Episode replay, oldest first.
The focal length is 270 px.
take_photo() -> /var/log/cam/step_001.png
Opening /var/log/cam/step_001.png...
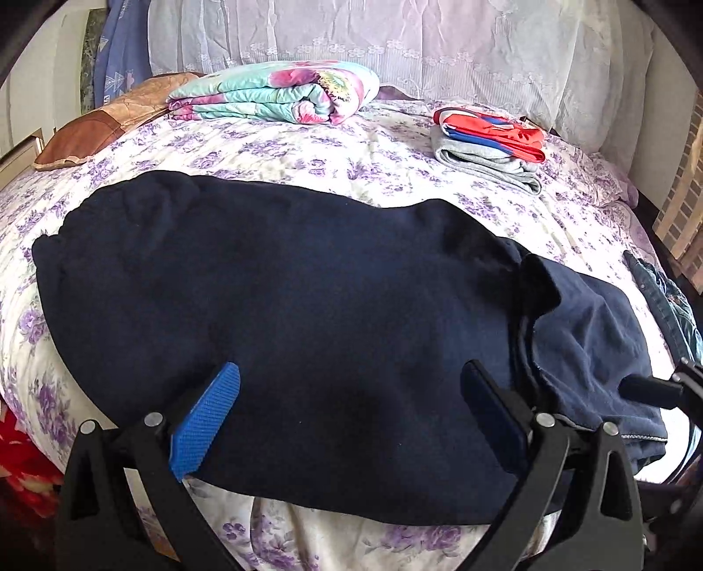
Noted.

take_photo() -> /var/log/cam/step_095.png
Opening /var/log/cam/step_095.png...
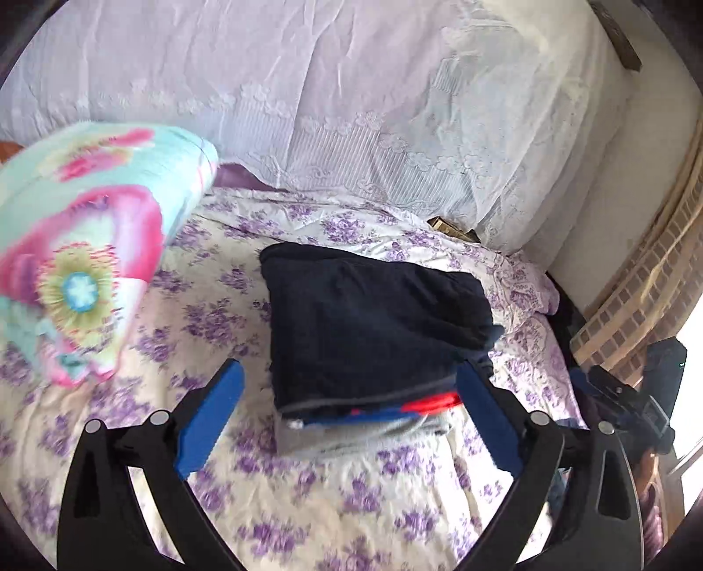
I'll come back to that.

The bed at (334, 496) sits 21.2 cm from the camera.
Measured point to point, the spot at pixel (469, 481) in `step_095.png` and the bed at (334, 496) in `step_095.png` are 20.0 cm apart.
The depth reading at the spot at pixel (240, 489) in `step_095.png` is 18.2 cm.
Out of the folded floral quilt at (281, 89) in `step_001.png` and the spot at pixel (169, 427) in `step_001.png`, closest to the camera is the spot at pixel (169, 427) in `step_001.png`.
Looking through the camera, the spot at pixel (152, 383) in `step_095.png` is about 20.5 cm away.
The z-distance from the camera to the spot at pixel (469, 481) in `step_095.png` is 27.5 cm.
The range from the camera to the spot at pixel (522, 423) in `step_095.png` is 6.2 cm.
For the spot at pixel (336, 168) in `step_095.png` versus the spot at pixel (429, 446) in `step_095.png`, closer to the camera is the spot at pixel (429, 446) in `step_095.png`.
